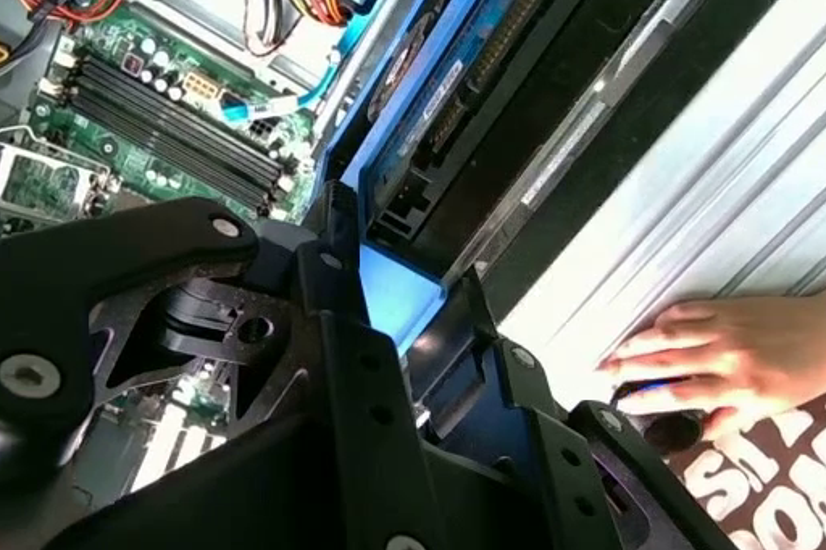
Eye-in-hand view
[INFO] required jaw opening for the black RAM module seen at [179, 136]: 3.4 cm.
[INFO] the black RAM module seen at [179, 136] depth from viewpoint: 38.5 cm.
